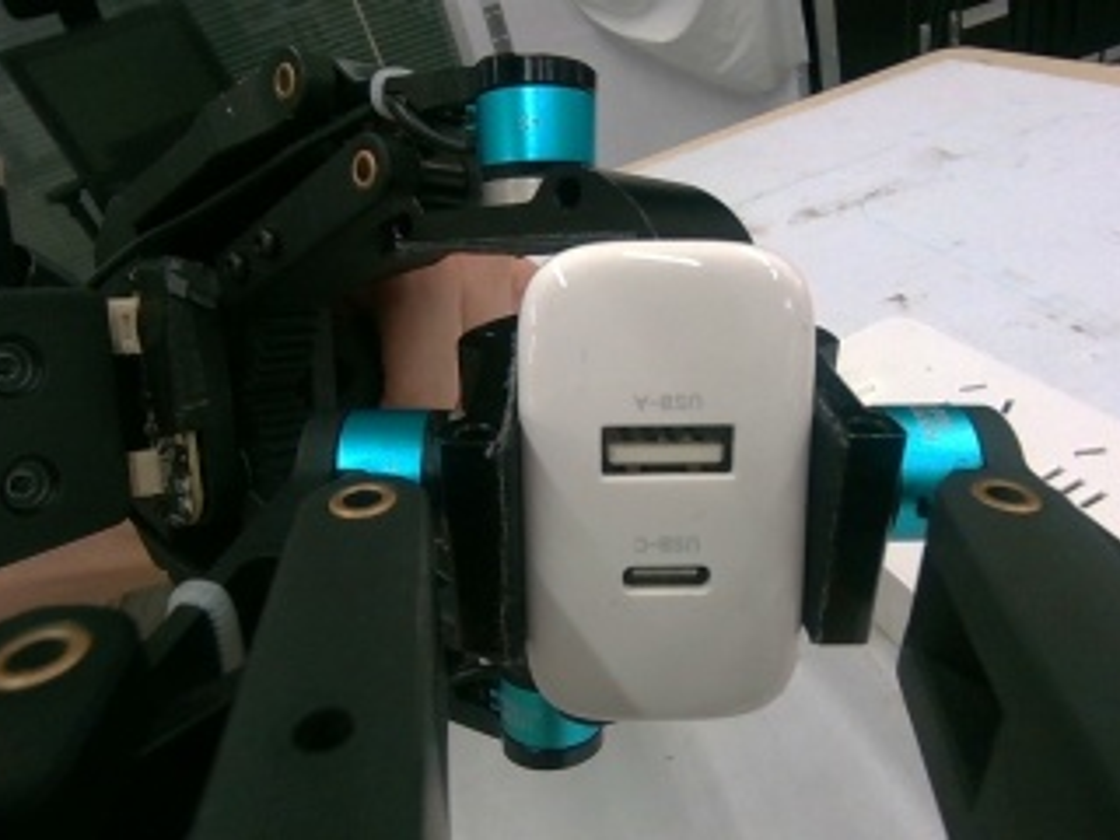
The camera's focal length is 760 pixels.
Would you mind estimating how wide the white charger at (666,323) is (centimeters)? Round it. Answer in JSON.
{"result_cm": 3}
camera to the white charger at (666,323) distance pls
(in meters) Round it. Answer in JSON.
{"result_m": 0.08}
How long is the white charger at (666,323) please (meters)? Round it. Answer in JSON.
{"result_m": 0.05}
